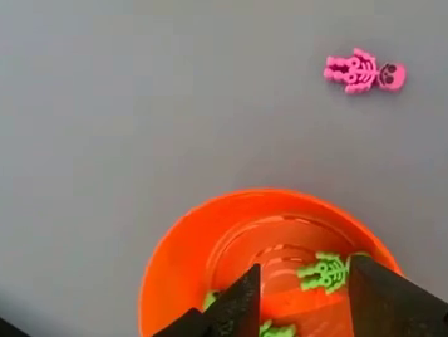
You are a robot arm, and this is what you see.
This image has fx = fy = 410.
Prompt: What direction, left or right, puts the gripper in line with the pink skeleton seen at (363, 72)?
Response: Right.

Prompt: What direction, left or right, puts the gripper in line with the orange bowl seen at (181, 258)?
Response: Left.

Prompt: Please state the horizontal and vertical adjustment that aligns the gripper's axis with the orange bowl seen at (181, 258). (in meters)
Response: Left: 0.045 m / down: 0.032 m.

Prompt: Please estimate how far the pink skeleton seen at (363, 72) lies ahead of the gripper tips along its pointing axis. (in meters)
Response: 0.089 m.

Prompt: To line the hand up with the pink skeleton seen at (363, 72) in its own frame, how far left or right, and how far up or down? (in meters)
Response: Right: 0.036 m / up: 0.049 m.

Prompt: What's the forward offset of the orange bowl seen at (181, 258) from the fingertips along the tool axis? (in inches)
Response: 2.8 in.

